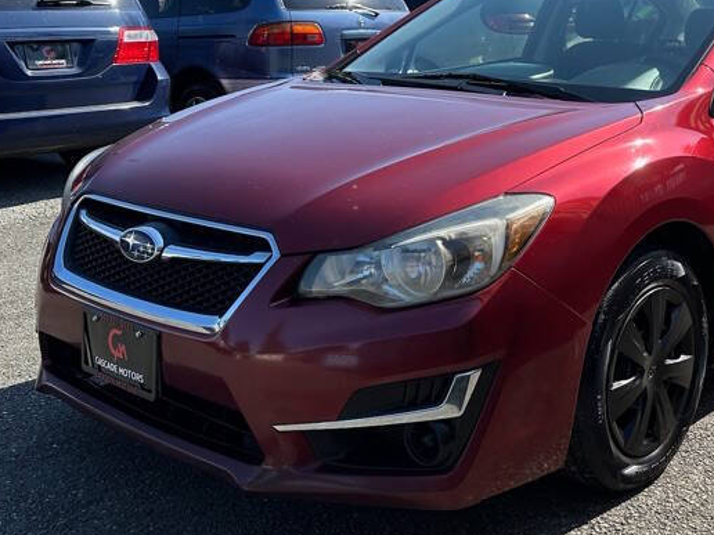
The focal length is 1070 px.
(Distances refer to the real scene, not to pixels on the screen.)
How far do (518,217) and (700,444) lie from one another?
1266 millimetres

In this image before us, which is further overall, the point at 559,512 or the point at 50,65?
the point at 50,65

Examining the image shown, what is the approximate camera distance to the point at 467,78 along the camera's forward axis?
142 inches

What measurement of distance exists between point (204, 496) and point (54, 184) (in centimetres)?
527

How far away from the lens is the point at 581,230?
8.59ft

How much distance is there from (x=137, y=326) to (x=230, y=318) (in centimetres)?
32

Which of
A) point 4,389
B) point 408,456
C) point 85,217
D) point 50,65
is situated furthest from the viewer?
point 50,65

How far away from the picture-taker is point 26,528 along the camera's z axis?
3.01 meters

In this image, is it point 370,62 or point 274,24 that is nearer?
point 370,62

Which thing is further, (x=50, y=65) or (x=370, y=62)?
(x=50, y=65)

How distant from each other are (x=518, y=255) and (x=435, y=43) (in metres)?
1.74

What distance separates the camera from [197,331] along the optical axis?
2611 mm

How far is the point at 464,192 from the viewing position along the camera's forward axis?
256 cm

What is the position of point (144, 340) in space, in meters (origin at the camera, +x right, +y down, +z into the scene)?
(-0.52, 0.18, 2.76)

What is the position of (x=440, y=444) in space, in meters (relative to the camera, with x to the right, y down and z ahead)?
(0.20, 0.41, 2.53)

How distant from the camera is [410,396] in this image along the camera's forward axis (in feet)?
8.12

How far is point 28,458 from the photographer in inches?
135

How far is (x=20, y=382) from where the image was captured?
4033 mm

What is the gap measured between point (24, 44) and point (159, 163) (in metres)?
4.46

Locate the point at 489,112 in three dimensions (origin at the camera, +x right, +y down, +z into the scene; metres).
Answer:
(0.39, -0.46, 3.11)

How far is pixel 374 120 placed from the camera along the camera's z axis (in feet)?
10.3

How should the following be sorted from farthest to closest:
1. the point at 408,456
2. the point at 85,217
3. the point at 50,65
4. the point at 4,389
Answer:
the point at 50,65
the point at 4,389
the point at 85,217
the point at 408,456

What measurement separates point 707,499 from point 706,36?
1.47 meters
